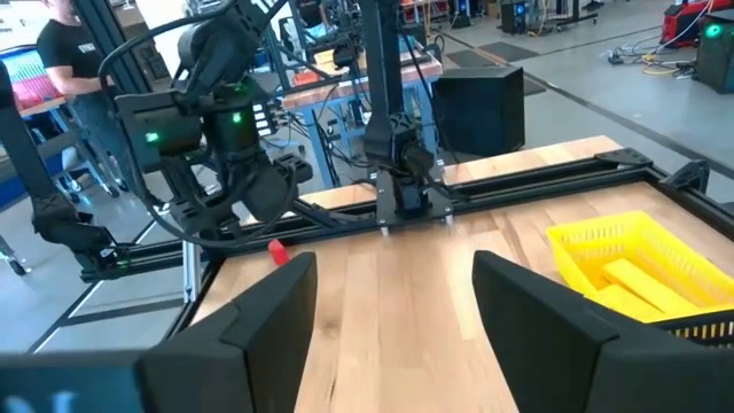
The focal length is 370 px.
Placing a thin print of this photo face up on a lightbox and looking down, which side would the yellow block at (625,274) appear on: right or left?
A: right B: left
=> A
Starting from the centre of the picture, which direction leads toward the yellow basket at (598,241), left or right?
A: left B: right
=> B
